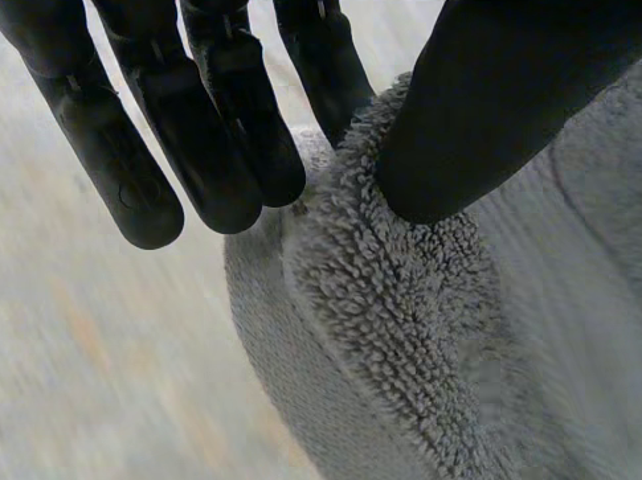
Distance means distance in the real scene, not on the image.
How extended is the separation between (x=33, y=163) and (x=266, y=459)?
0.410 meters

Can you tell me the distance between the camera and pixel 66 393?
1.543ft

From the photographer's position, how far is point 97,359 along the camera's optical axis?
18.98 inches

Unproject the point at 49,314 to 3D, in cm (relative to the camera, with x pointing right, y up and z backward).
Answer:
(-27.0, -7.4, -50.0)

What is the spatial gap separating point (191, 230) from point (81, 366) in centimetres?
16.9

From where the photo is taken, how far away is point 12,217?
54.0cm

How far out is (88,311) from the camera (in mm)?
500

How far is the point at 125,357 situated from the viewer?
48.2cm

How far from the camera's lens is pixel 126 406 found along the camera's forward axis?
18.33 inches

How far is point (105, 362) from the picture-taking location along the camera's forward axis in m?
0.481

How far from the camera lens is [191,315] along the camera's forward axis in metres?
0.497

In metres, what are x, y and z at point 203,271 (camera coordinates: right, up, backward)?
(-0.118, -0.032, -0.514)

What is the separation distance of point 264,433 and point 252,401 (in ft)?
0.097

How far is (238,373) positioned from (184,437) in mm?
72

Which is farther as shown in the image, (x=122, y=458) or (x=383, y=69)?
(x=383, y=69)

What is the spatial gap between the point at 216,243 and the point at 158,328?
101 mm

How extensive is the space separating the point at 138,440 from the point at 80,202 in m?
0.258

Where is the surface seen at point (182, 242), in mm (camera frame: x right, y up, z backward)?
(-143, -3, -528)

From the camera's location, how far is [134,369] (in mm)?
478
